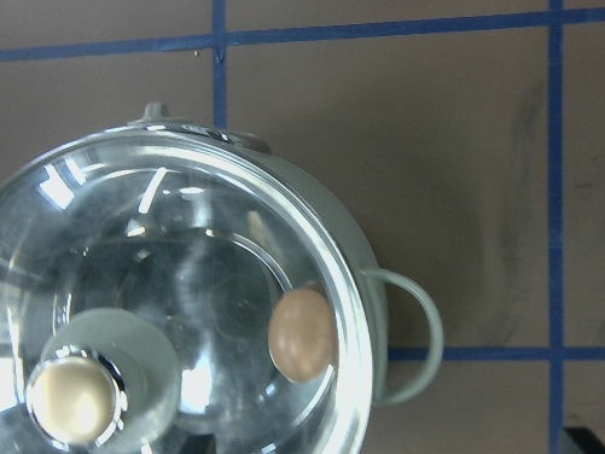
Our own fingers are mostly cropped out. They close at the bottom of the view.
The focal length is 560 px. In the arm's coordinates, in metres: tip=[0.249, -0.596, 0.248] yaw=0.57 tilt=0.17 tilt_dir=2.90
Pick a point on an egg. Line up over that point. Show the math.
Egg: at (302, 326)
Where the gripper would land: (400, 327)
Gap right in the image ≈ -0.058 m
Gap up in the image ≈ 0.010 m
Image right, in the arm's axes = (cos(yaw), sin(yaw)) = (cos(0.57), sin(0.57)) = (0.842, 0.540)
Image up, in the arm's axes = (-sin(yaw), cos(yaw)) = (-0.540, 0.842)
Move = gap right × image right + gap up × image up = -0.058 × (0.842, 0.540) + 0.010 × (-0.540, 0.842) = (-0.054, -0.023) m
Goal = tip + move = (0.249, -0.596) + (-0.054, -0.023) = (0.195, -0.619) m
Distance to move = √((-0.054)² + (-0.023)²) = 0.059 m
Lined up already (within 0.02 m)? 0.059 ≥ 0.02, so no
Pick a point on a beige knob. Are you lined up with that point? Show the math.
Beige knob: at (74, 393)
Where the gripper would land: (400, 327)
Gap right in the image ≈ -0.125 m
Gap up in the image ≈ 0.000 m
Image right, in the arm's axes = (cos(yaw), sin(yaw)) = (cos(0.57), sin(0.57)) = (0.842, 0.540)
Image up, in the arm's axes = (-sin(yaw), cos(yaw)) = (-0.540, 0.842)
Move = gap right × image right + gap up × image up = -0.125 × (0.842, 0.540) + 0.000 × (-0.540, 0.842) = (-0.105, -0.068) m
Goal = tip + move = (0.249, -0.596) + (-0.105, -0.068) = (0.144, -0.664) m
Distance to move = √((-0.105)² + (-0.068)²) = 0.125 m
Lined up (within 0.02 m)? 0.125 ≥ 0.02, so no
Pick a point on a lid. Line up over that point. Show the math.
Lid: at (122, 278)
Where the gripper would land: (400, 327)
Gap right in the image ≈ -0.181 m
Gap up in the image ≈ 0.040 m
Image right, in the arm's axes = (cos(yaw), sin(yaw)) = (cos(0.57), sin(0.57)) = (0.842, 0.540)
Image up, in the arm's axes = (-sin(yaw), cos(yaw)) = (-0.540, 0.842)
Move = gap right × image right + gap up × image up = -0.181 × (0.842, 0.540) + 0.040 × (-0.540, 0.842) = (-0.174, -0.064) m
Goal = tip + move = (0.249, -0.596) + (-0.174, -0.064) = (0.075, -0.660) m
Distance to move = √((-0.174)² + (-0.064)²) = 0.185 m
Lined up already (within 0.02 m)? 0.185 ≥ 0.02, so no
